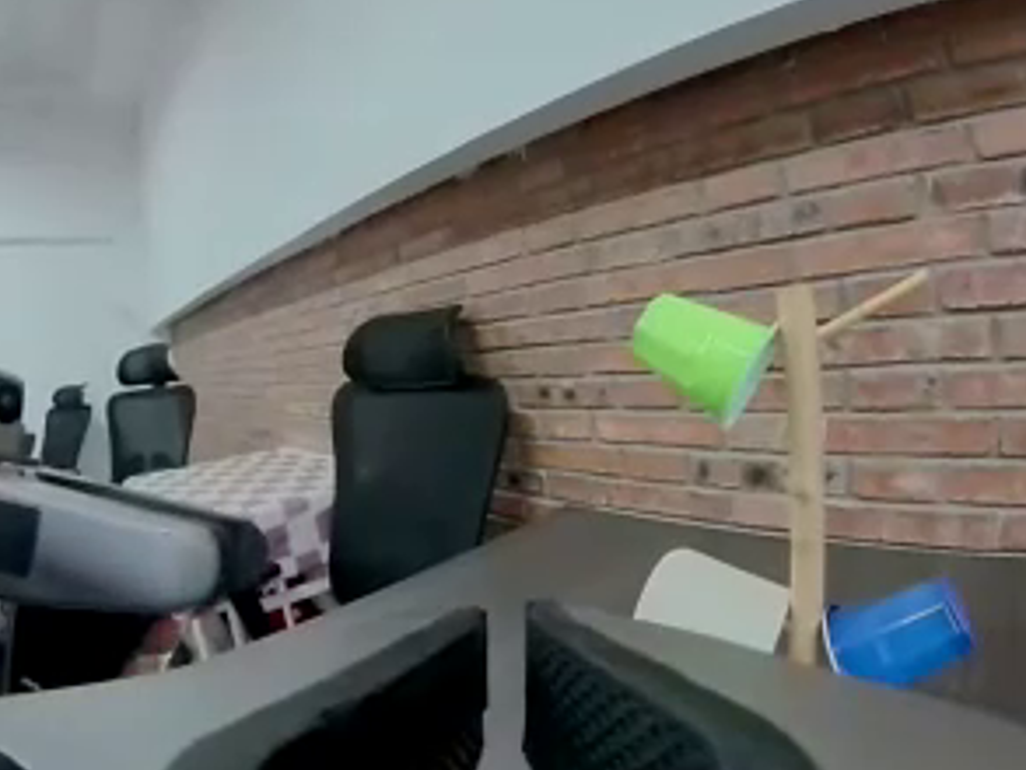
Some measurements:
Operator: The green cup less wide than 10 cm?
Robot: Yes.
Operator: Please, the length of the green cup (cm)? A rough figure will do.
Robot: Roughly 8 cm.
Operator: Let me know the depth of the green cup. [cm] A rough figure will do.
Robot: Roughly 31 cm.
